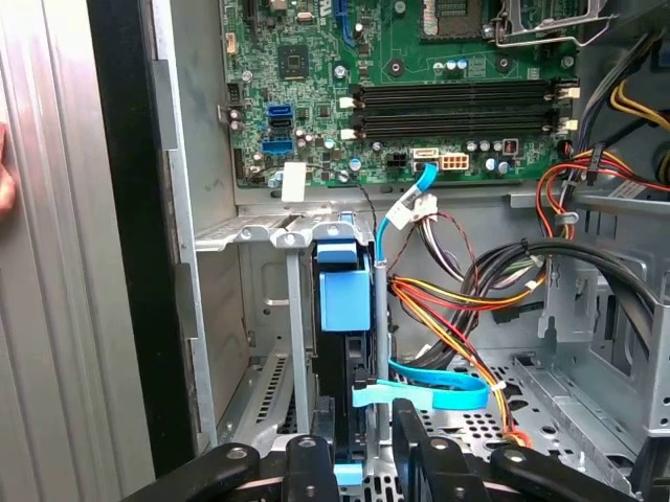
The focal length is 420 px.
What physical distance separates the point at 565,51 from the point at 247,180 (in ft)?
0.788

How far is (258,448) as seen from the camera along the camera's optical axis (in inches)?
8.55

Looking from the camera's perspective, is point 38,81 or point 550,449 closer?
point 550,449

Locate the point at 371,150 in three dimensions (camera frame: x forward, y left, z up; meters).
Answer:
(0.299, -0.026, 0.077)

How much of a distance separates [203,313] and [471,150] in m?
0.209

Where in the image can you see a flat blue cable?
[428,394]

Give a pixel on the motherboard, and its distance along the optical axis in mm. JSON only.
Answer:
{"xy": [420, 104], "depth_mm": 288}

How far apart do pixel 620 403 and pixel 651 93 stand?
0.721ft

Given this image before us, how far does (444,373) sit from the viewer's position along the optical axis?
22.8 centimetres

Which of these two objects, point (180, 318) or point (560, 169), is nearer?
point (180, 318)

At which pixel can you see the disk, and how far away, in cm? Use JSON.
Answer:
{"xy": [344, 298], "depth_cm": 17.7}

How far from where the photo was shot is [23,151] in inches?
12.86

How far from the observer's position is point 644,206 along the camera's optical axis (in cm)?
21.6

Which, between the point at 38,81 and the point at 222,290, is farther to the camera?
the point at 38,81

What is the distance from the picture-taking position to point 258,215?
32.0cm

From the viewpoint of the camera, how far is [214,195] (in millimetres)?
268

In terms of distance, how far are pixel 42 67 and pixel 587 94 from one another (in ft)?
1.340

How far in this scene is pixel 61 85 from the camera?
1.039 ft

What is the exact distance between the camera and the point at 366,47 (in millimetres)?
285

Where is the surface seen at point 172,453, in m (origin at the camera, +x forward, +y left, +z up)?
(0.176, 0.070, -0.084)
